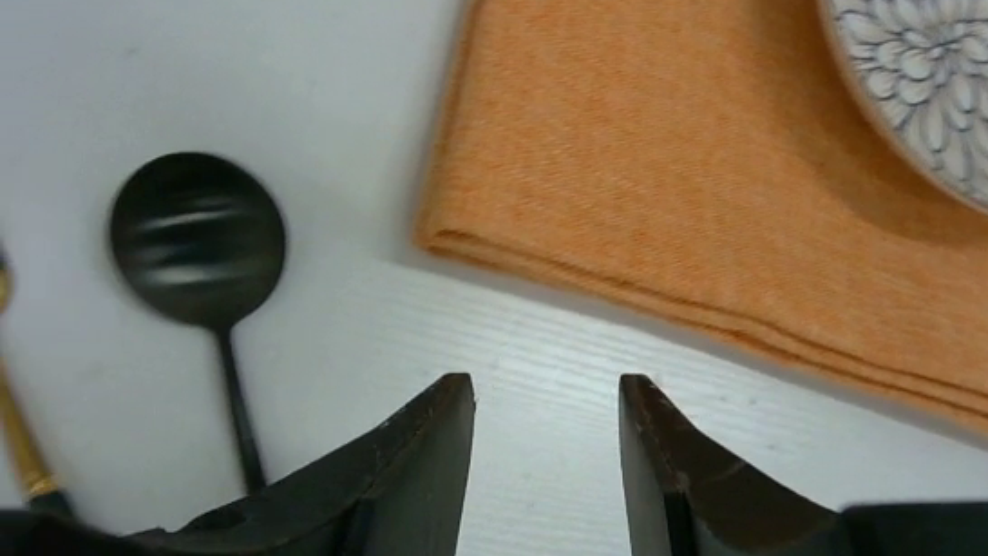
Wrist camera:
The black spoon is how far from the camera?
Approx. 205 mm.
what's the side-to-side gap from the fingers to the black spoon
Left by 108 mm.
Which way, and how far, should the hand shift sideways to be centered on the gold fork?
Left by 153 mm.
